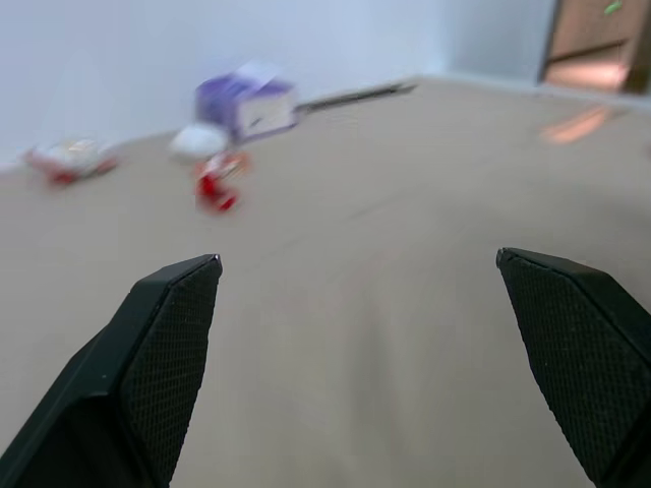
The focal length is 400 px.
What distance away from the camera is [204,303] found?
0.090 metres

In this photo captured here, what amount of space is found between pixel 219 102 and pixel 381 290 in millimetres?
420

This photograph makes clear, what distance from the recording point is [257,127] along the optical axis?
1.840 ft

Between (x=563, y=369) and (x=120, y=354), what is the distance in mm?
78

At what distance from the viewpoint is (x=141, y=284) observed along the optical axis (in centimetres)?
7.5

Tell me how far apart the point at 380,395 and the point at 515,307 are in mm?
120

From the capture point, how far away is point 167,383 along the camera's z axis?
68mm

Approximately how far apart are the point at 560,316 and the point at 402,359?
14.6 cm

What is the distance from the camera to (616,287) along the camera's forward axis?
0.071 meters

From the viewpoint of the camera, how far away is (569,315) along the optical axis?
0.243 ft

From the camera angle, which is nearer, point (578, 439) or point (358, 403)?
point (578, 439)

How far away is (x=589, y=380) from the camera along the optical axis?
6.9 centimetres

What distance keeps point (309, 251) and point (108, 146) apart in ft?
1.338

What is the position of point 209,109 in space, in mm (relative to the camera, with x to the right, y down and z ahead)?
(-172, -200, 591)

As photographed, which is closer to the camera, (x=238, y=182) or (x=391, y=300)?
(x=391, y=300)

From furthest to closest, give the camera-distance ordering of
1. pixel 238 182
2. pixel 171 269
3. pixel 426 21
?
pixel 426 21 > pixel 238 182 > pixel 171 269

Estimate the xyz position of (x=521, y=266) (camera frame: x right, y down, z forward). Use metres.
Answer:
(0.045, 0.005, 0.091)

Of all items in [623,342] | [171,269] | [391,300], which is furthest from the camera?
[391,300]

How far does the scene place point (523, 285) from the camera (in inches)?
3.55

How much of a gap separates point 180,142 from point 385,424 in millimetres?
427

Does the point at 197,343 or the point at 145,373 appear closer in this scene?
the point at 145,373

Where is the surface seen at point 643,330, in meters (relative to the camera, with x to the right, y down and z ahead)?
(0.050, 0.014, 0.062)

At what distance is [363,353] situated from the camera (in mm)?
221
